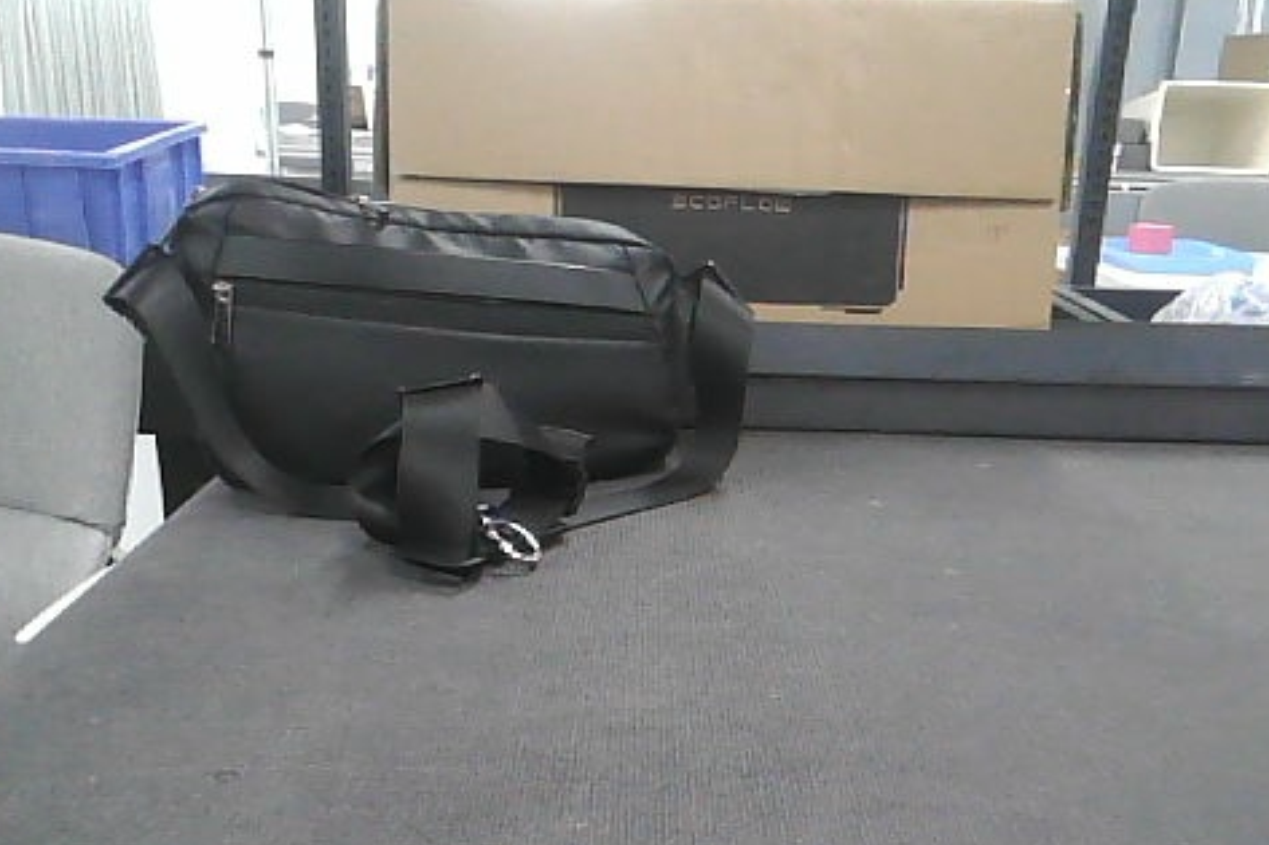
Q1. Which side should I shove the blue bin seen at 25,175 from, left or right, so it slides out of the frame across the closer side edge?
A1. right

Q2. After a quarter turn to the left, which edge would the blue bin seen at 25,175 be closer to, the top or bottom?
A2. bottom

